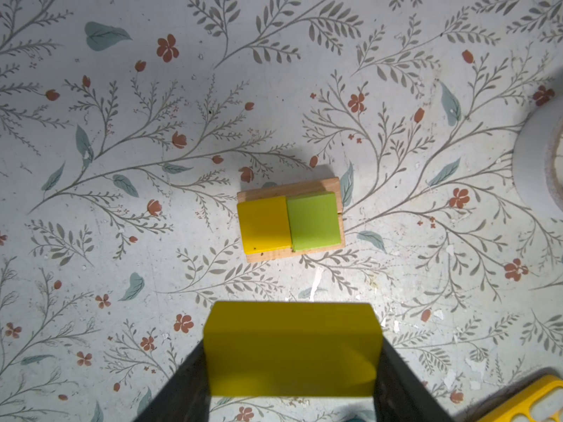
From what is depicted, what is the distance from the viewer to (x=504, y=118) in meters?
0.171

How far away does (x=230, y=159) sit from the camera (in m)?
0.185

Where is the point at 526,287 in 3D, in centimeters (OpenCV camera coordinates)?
(20.4, 6.0, 18.7)

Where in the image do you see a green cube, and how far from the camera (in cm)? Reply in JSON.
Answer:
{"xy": [314, 221], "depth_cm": 14.3}

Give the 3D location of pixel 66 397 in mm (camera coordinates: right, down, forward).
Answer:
(-191, 155, 220)

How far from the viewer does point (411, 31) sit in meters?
0.167

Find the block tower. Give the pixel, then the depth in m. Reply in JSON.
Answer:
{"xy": [290, 221], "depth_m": 0.144}

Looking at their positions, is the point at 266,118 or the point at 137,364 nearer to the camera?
the point at 266,118

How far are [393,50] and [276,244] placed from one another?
0.510 ft

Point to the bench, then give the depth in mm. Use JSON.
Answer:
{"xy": [100, 219], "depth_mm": 196}

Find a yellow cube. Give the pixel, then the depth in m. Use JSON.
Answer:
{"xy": [264, 224], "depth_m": 0.145}

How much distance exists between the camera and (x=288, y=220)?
0.144 metres

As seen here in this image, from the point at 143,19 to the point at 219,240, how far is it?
160 mm

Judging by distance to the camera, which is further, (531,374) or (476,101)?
(531,374)

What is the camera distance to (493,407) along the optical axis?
0.203 meters

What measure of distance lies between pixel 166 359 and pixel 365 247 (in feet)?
0.633

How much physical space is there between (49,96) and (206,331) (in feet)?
0.707

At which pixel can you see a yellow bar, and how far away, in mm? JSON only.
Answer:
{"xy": [292, 339], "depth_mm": 79}

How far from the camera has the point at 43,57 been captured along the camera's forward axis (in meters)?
0.181

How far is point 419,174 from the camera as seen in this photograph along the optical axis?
180mm

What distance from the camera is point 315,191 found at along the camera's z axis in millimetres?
170

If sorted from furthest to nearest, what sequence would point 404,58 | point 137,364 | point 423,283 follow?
point 137,364
point 423,283
point 404,58
